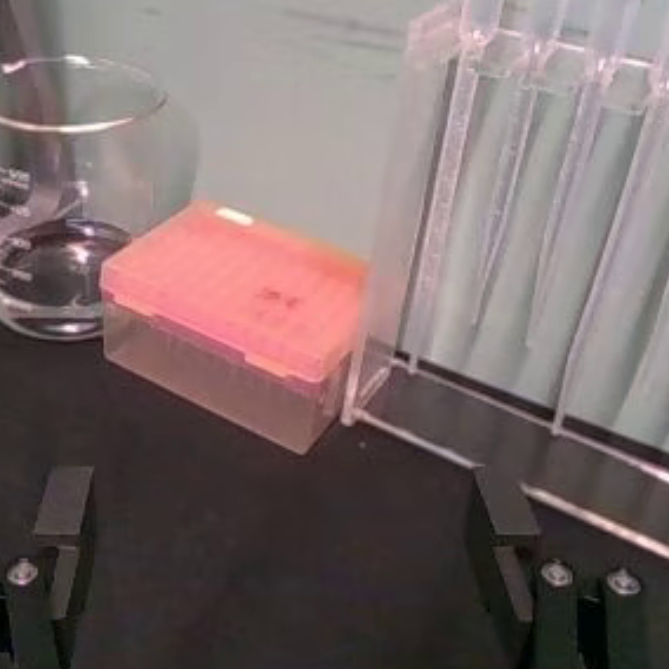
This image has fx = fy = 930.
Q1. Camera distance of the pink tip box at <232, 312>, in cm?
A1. 40.0 centimeters

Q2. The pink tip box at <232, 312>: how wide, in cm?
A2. 11.7 centimeters

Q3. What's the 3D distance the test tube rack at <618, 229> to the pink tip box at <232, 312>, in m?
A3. 0.165 meters

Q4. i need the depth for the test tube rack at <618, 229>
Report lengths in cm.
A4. 38.2 centimeters

